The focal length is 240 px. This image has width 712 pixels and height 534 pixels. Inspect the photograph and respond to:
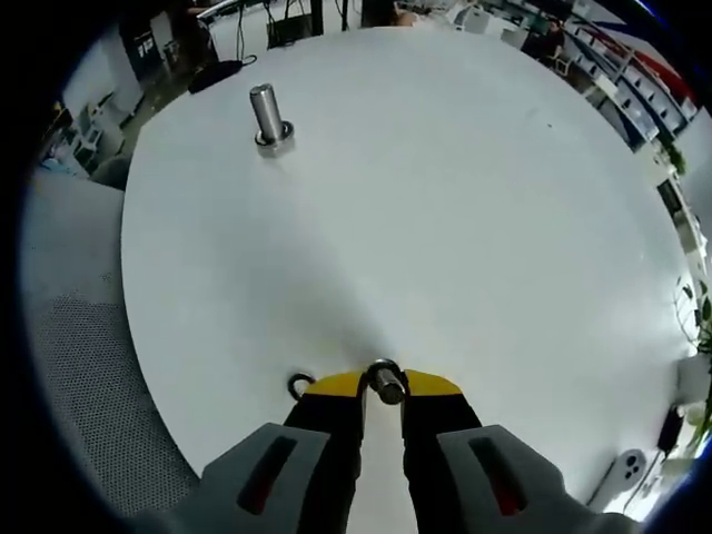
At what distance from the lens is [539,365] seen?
5.29 inches

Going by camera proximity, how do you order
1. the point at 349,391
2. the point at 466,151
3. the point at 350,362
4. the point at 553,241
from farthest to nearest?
1. the point at 466,151
2. the point at 553,241
3. the point at 350,362
4. the point at 349,391

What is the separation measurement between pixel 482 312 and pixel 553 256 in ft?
0.32

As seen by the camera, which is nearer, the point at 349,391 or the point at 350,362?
the point at 349,391

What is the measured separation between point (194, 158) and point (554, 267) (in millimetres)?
372

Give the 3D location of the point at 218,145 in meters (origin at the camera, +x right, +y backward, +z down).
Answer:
(-0.164, -0.185, -0.131)

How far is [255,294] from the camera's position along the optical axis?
0.464 ft

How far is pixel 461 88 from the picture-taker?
24.1cm

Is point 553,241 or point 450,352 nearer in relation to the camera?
point 450,352

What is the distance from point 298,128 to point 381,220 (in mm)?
132

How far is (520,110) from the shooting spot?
241 millimetres

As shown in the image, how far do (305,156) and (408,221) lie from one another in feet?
0.35

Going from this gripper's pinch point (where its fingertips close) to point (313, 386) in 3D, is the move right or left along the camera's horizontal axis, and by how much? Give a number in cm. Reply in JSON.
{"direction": "left", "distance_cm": 3.5}

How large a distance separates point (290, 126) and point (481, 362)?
23.6 cm

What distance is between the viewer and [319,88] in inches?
8.66

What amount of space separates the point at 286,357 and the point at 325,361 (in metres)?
0.03

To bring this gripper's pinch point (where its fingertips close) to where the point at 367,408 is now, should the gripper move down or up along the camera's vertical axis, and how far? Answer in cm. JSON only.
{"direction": "down", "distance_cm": 2.9}

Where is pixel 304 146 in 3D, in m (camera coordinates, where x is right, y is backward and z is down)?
(-0.061, -0.184, -0.109)

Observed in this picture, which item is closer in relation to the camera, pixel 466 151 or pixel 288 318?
pixel 288 318

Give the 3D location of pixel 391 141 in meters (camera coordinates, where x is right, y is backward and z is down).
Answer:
(0.016, -0.189, -0.113)

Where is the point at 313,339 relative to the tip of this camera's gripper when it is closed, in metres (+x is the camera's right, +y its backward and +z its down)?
(-0.047, -0.008, -0.012)

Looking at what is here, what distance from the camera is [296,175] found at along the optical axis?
17.3cm

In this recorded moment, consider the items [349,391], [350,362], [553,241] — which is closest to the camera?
[349,391]

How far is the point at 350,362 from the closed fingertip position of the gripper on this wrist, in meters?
0.03

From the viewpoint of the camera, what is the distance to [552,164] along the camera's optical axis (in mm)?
206

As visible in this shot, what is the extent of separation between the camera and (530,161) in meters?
0.20

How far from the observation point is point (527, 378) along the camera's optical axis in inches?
5.17
